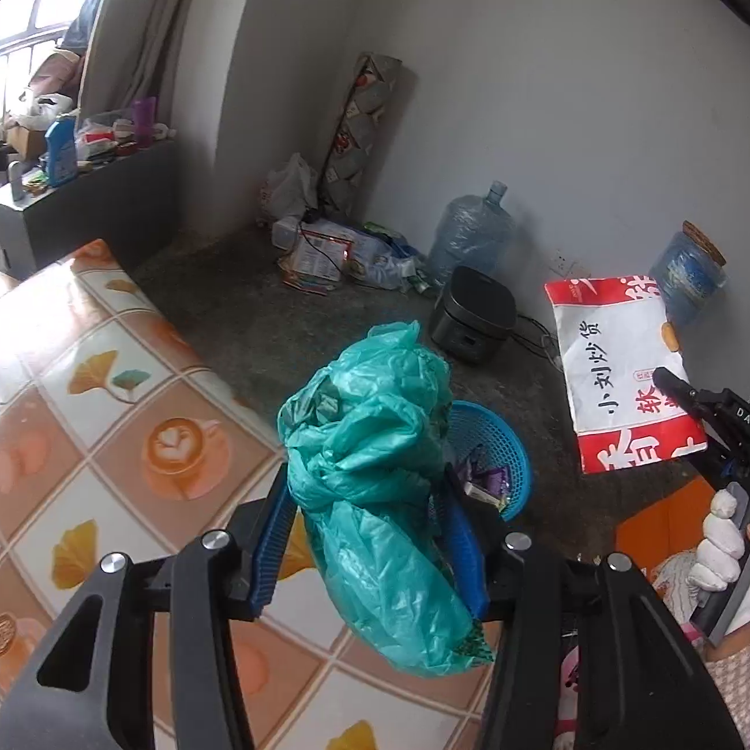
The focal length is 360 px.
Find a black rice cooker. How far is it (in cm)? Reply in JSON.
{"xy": [473, 318], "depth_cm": 92.9}
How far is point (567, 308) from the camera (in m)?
0.264
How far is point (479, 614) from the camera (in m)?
0.062
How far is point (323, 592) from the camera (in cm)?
18.3
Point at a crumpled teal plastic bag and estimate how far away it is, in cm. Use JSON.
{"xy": [378, 479], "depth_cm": 8.8}
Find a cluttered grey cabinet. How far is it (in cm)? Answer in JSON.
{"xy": [90, 191], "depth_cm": 60.5}
